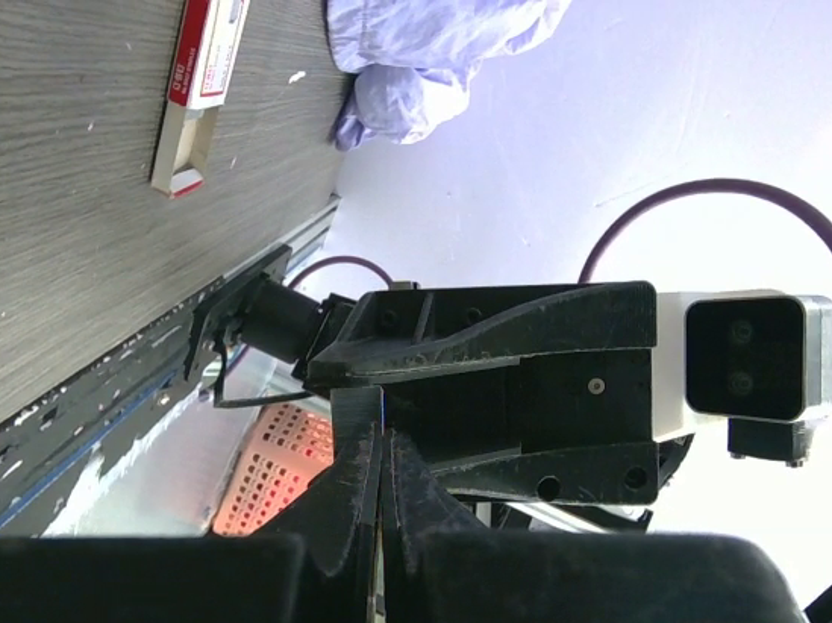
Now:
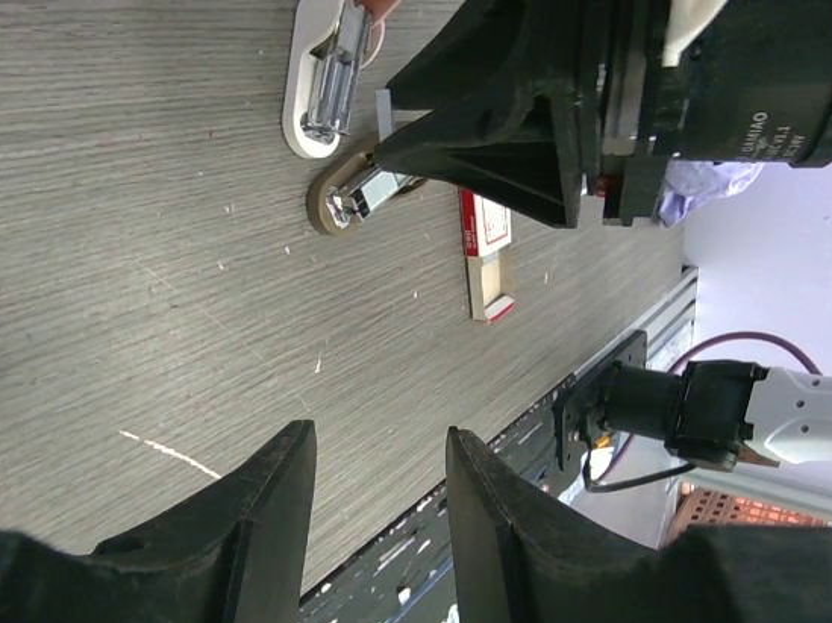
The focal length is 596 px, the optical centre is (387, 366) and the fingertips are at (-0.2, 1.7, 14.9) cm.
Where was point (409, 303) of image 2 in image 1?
[79, 136]
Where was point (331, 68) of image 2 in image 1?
out of view
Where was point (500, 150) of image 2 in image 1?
out of view
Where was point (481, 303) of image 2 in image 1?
[169, 170]
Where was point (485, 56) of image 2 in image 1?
out of view
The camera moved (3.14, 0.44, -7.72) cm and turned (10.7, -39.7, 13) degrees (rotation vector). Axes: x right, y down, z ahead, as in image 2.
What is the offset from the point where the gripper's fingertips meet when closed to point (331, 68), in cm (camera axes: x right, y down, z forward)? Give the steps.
In image 1: out of view, so can't triangulate
Depth by eye ~ 24.0 cm
Right of the camera = (x - centre x) * depth / focal length = (331 - 387) * 24.0 / 596 = -2.3 cm
Down from the camera = (y - centre y) * depth / focal length = (68 - 366) * 24.0 / 596 = -12.0 cm
Offset = (right, down, depth) - fingertips = (-2.3, -12.0, 24.0) - (-0.2, 1.7, 14.9) = (-2.1, -13.7, 9.1) cm
Between the fingers? no
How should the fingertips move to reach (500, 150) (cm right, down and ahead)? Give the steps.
In image 1: out of view, so can't triangulate
Depth by eye ~ 19.7 cm
Right of the camera = (x - centre x) * depth / focal length = (500 - 387) * 19.7 / 596 = 3.7 cm
Down from the camera = (y - centre y) * depth / focal length = (150 - 366) * 19.7 / 596 = -7.1 cm
Offset = (right, down, depth) - fingertips = (3.7, -7.1, 19.7) - (-0.2, 1.7, 14.9) = (3.9, -8.8, 4.8) cm
Between the fingers? no
